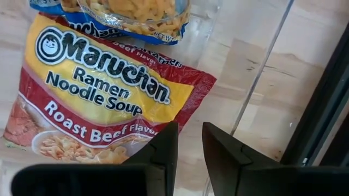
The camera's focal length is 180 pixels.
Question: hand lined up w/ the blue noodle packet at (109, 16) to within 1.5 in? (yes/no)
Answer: no

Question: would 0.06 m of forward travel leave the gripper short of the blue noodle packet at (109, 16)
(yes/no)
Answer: no

